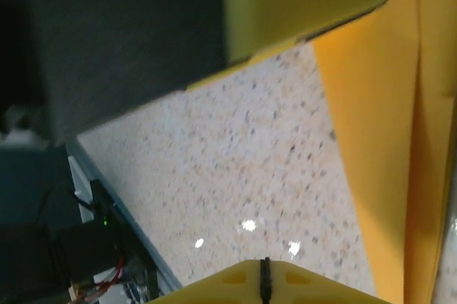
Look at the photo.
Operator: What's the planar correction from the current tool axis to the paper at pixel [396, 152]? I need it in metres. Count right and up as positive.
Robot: 0.037, 0.026
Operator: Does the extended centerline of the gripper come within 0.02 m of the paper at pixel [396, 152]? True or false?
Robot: false
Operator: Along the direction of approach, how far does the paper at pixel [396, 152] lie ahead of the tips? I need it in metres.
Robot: 0.022
